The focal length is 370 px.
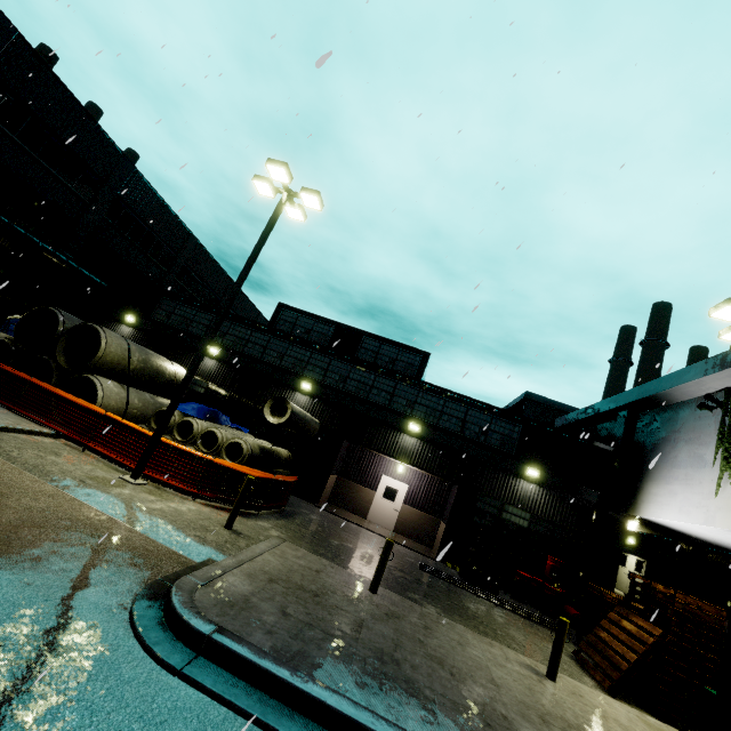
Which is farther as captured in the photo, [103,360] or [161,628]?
[103,360]

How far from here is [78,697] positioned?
3348mm

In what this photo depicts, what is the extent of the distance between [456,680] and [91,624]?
5.42 m

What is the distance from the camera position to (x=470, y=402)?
18.8 meters

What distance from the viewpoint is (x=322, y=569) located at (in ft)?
28.4

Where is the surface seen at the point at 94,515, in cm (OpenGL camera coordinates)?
(-531, -294, -716)

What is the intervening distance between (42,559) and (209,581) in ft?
7.50

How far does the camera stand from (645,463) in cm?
1631

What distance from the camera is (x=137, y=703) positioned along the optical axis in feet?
11.6

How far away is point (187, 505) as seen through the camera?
32.0 ft

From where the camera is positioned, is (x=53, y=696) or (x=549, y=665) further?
(x=549, y=665)

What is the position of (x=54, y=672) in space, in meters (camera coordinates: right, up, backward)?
(-2.98, -2.94, -3.50)

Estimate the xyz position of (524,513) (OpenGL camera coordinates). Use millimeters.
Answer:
(7465, -6930, -17125)

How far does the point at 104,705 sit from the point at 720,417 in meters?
18.0

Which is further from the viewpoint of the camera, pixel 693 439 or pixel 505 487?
pixel 505 487

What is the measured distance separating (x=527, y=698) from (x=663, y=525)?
44.6ft

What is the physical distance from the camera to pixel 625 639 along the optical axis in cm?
941

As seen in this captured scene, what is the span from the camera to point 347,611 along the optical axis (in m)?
6.89

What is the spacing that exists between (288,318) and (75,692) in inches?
883

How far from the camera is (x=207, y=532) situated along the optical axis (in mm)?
8367

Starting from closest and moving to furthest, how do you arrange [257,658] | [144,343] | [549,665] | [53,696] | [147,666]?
[53,696]
[147,666]
[257,658]
[549,665]
[144,343]

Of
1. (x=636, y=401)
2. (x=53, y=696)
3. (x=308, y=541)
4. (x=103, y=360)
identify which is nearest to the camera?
(x=53, y=696)

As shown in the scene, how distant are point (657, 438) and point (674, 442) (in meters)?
1.20
